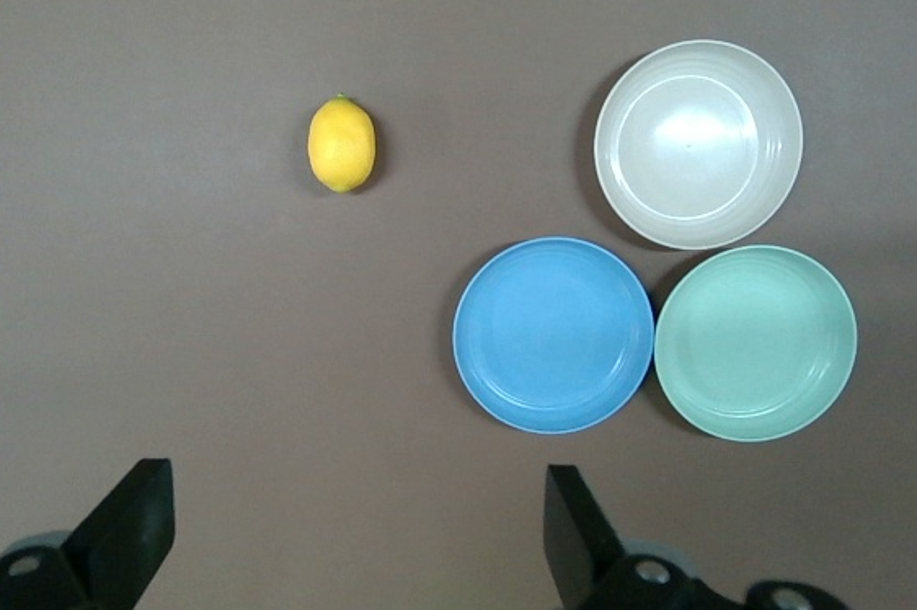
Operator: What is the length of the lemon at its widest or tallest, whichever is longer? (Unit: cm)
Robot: 9.0 cm
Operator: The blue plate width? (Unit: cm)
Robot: 19.3 cm
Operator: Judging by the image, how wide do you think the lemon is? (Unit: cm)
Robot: 6.2 cm
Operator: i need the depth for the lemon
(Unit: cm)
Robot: 57.7 cm
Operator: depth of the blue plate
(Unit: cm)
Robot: 63.7 cm
